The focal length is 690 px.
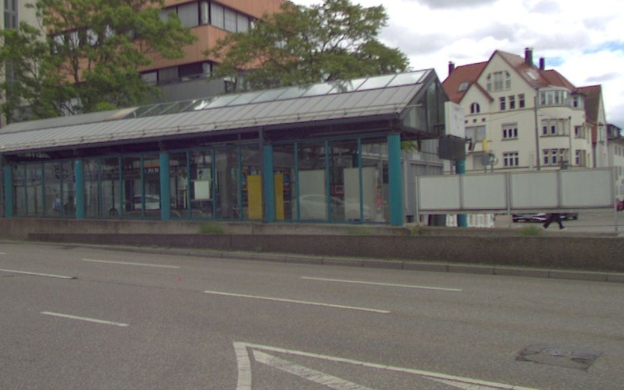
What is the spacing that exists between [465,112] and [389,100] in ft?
11.7

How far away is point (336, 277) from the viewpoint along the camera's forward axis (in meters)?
12.8

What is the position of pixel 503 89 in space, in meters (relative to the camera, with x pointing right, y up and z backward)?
(20.64, 11.45, -82.28)

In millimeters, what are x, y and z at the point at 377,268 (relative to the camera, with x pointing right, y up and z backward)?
(1329, -1509, -15231)

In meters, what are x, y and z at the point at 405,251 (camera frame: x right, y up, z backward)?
(1.99, -1.19, -15.95)

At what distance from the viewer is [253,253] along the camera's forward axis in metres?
17.3

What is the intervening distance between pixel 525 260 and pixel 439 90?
7.54 meters

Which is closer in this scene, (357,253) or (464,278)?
(464,278)

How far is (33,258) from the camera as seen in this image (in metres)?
14.9

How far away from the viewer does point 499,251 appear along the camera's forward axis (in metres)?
15.0

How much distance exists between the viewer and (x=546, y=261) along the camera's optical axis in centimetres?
1462

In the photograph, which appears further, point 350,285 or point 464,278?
point 464,278

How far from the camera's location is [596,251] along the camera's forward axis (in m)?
14.2

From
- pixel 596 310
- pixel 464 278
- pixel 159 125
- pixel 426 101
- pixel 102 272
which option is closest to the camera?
pixel 596 310

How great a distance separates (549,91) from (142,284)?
7511 centimetres

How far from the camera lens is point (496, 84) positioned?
83013mm

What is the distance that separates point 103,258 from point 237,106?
7.97 meters

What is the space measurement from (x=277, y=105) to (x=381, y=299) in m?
11.8

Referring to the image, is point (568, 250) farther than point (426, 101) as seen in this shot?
No

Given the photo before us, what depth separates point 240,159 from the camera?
19.7 metres

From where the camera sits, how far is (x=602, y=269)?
1405 centimetres

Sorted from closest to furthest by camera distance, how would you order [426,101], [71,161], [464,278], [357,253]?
[464,278] → [357,253] → [426,101] → [71,161]

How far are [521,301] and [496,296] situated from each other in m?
0.74
